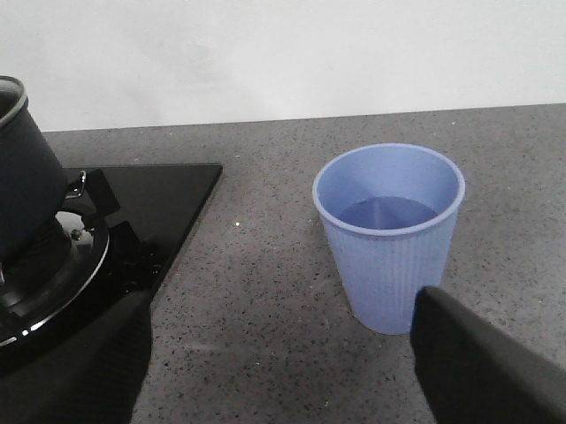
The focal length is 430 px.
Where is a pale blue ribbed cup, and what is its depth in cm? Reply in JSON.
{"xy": [388, 233], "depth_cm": 21.3}
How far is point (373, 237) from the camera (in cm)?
21.6
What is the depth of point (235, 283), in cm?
35.3
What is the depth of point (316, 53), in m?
0.49
